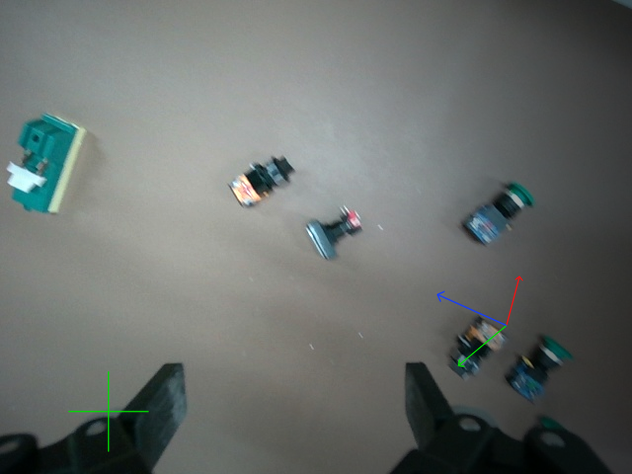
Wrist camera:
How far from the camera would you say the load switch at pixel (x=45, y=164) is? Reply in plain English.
47.1 cm, roughly.
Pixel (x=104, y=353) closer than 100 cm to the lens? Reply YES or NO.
YES
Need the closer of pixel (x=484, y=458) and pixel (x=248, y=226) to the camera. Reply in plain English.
The closer one is pixel (x=484, y=458).
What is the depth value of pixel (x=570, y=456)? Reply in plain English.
9.0 cm or so.
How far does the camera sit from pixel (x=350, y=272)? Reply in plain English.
That's 50.1 cm.
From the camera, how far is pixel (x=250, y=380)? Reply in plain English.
Looks like 52.7 cm.
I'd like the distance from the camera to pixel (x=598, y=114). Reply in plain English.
46.0 cm.
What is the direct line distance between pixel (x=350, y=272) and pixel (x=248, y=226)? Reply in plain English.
Straight line: 14.7 cm.
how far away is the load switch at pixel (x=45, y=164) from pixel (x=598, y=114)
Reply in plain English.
I get 68.3 cm.
